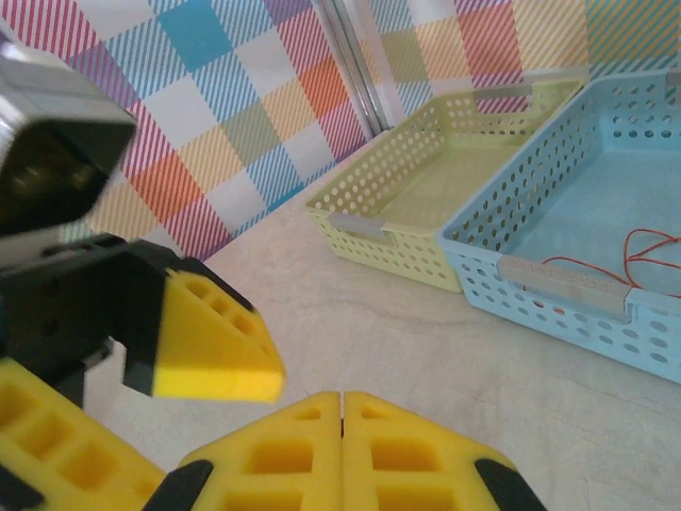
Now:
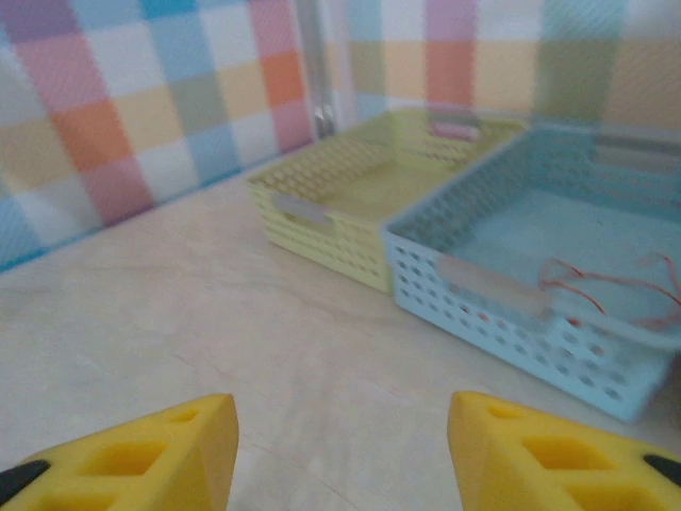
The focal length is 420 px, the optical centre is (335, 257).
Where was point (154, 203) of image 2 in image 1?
[230, 235]
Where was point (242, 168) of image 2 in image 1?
[302, 184]
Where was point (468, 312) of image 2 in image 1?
[543, 307]
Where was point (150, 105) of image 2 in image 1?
[209, 147]
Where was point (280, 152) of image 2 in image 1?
[335, 160]
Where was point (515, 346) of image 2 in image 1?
[600, 337]
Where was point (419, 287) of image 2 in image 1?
[488, 287]
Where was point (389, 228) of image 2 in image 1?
[447, 234]
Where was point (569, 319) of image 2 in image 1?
[655, 309]
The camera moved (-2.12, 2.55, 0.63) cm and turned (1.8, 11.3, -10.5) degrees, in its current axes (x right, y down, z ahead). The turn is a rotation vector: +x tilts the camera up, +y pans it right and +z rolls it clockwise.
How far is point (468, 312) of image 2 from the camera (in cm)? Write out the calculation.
In image 1: (543, 307)
Lens distortion: small
Corrected for the turn = (543, 307) rotated by (-1.8, -11.3, 10.5) degrees = (437, 344)
Disparity in y = 344 - 312 = 32 px
Pixels from centre = 344 - 257 = 87 px
Depth = (focal length * move down - pixels from centre * move ahead) / disparity = (420 * 2.55 - 87 * 0.63) / 32 = (1071 - 54.81) / 32 = 1016.19 / 32 = 31.8 cm
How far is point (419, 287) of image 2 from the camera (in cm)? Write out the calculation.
In image 1: (488, 287)
Lens distortion: small
Corrected for the turn = (488, 287) rotated by (-1.8, -11.3, 10.5) degrees = (391, 317)
Disparity in y = 317 - 287 = 30 px
Pixels from centre = 317 - 257 = 60 px
Depth = (focal length * move down - pixels from centre * move ahead) / disparity = (420 * 2.55 - 60 * 0.63) / 30 = (1071 - 37.8) / 30 = 1033.2 / 30 = 34.4 cm
